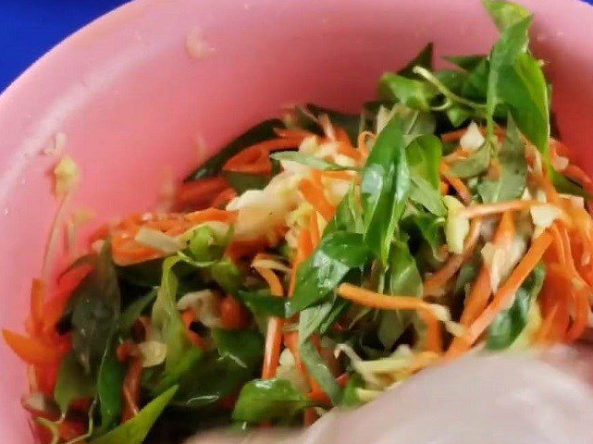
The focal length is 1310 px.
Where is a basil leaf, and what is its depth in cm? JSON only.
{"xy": [384, 189], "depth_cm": 46.4}
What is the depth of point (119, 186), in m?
0.537
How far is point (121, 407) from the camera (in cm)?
49.5
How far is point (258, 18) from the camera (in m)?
0.516
